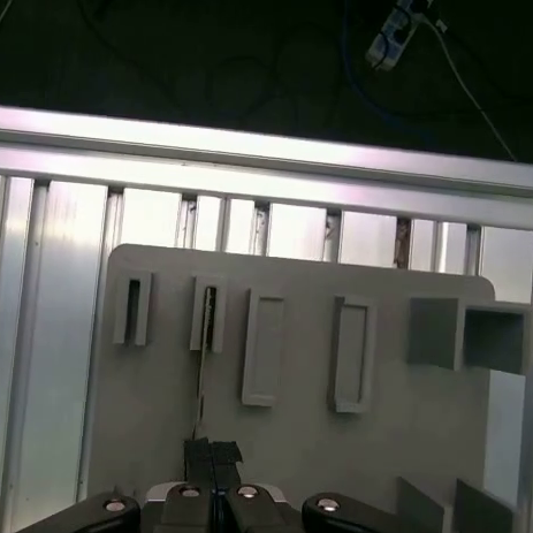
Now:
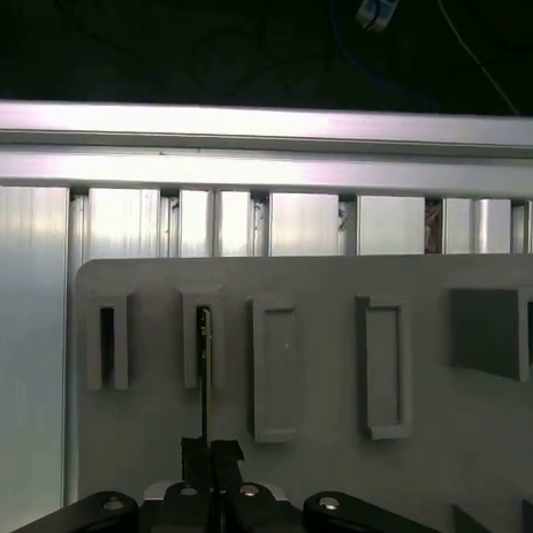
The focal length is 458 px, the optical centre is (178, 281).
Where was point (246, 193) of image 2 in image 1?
[252, 202]
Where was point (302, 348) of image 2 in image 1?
[288, 331]
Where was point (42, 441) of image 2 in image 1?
[67, 393]
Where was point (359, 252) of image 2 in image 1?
[340, 259]
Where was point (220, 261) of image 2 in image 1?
[227, 256]
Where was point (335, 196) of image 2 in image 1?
[324, 210]
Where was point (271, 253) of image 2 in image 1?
[268, 253]
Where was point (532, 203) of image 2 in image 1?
[484, 228]
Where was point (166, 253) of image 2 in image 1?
[182, 246]
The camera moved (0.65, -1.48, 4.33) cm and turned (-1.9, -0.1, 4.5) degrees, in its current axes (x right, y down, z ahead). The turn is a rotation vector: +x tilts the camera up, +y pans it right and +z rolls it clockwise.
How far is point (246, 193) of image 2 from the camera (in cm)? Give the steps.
Same point in image 1: (252, 202)
Lens distortion: small
Without the rotation = (252, 202) rotated by (1.9, 0.1, -4.5) degrees = (246, 181)
Disparity in y = 181 - 193 = -12 px
Pixels from centre = 181 - 281 = -100 px
Depth = (focal length * move down - pixels from centre * move ahead) / disparity = (458 * (-1.48) - (-100) * 4.33) / (-12) = (-677.84 - (-433)) / (-12) = -244.84 / (-12) = 20.4 cm
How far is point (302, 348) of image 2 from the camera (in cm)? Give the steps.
Same point in image 1: (288, 331)
Lens distortion: small
Without the rotation = (288, 331) rotated by (1.9, 0.1, -4.5) degrees = (292, 307)
Disparity in y = 307 - 348 = -41 px
Pixels from centre = 307 - 281 = 26 px
Depth = (focal length * move down - pixels from centre * move ahead) / disparity = (458 * (-1.48) - 26 * 4.33) / (-41) = (-677.84 - 112.58) / (-41) = -790.42 / (-41) = 19.3 cm
